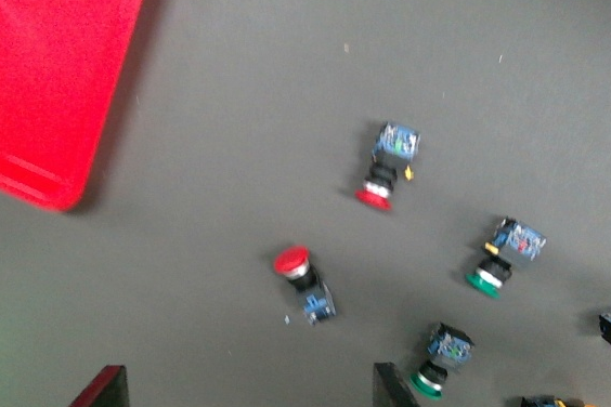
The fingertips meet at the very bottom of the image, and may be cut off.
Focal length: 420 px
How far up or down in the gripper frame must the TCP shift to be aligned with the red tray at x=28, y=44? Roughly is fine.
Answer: 9 inches up
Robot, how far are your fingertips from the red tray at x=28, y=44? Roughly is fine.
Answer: 16 inches
